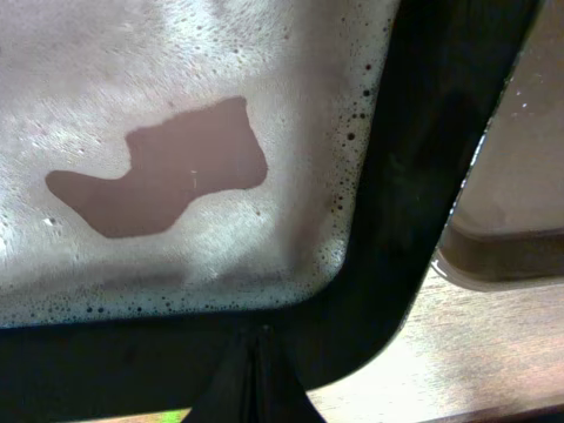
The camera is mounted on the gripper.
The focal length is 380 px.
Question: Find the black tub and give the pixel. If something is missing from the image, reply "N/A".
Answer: column 421, row 176

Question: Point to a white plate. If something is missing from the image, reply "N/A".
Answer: N/A

